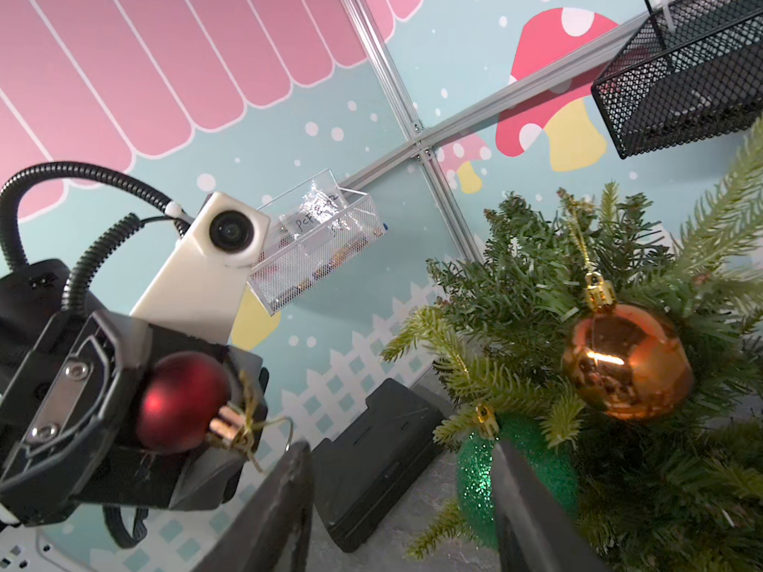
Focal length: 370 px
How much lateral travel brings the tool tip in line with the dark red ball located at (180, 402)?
Left: 2.7 in
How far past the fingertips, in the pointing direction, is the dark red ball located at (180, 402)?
0.7 in
